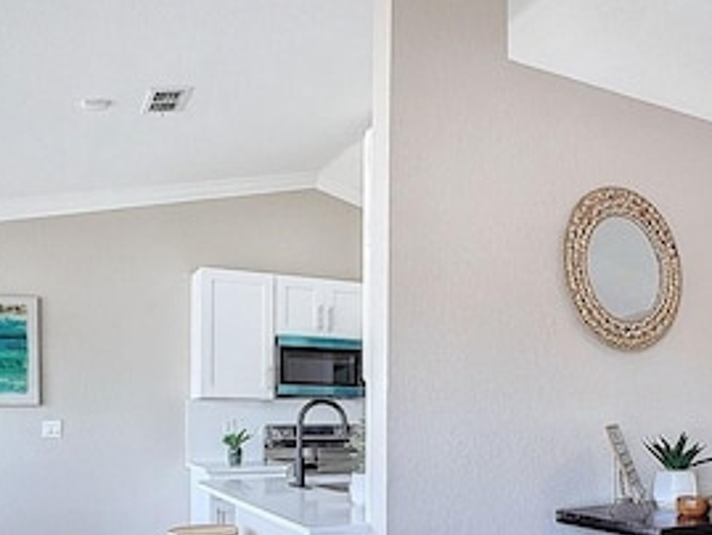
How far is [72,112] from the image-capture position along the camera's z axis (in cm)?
378

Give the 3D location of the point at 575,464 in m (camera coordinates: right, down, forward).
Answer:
(0.79, 0.71, 2.45)

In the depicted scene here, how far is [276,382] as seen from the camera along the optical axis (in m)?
5.16

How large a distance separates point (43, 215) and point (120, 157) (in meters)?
0.95

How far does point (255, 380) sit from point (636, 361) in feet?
10.3

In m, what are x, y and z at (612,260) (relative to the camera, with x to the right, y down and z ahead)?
(0.96, -0.01, 2.69)

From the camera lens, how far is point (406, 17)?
2455mm

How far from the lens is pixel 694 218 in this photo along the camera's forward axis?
2946 millimetres

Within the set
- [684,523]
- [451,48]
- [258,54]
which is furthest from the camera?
[258,54]

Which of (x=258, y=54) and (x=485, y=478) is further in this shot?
(x=258, y=54)

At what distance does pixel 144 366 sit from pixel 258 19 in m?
2.91

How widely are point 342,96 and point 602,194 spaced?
181cm

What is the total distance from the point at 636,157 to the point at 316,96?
71.3 inches

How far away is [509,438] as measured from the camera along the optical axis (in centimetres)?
236

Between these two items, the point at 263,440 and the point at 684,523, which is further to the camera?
the point at 263,440

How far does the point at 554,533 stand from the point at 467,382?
63cm

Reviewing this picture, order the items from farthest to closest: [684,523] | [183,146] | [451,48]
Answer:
[183,146]
[451,48]
[684,523]

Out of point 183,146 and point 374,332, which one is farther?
point 183,146

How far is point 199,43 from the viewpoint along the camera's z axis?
10.6ft

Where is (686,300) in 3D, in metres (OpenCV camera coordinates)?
(1.34, 0.15, 2.86)

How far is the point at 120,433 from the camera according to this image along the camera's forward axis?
16.7 feet

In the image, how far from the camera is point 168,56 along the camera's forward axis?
3.31 meters

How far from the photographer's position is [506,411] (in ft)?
7.78
